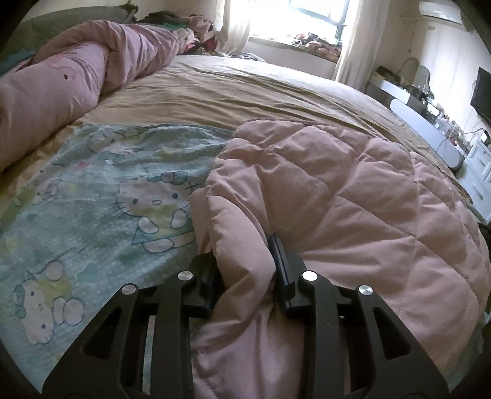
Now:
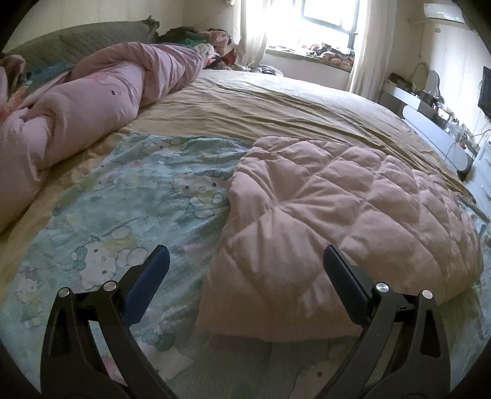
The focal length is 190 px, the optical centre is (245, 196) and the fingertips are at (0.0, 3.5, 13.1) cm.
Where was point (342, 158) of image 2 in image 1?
[370, 154]
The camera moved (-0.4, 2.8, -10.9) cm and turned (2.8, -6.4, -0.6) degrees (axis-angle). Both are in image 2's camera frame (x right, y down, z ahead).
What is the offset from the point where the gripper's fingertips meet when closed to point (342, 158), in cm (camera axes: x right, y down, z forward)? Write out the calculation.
In image 1: (370, 154)
Lens distortion: too large to triangulate
Depth by eye ≈ 23.9 cm
Right of the camera ≈ 13.7 cm
Down from the camera ≈ -5.3 cm
Offset = (right, down, depth) - fingertips = (13.7, -5.3, 23.9) - (0.0, 3.5, 13.1) = (13.7, -8.8, 10.8) cm
Is that point where the fingertips would close? no
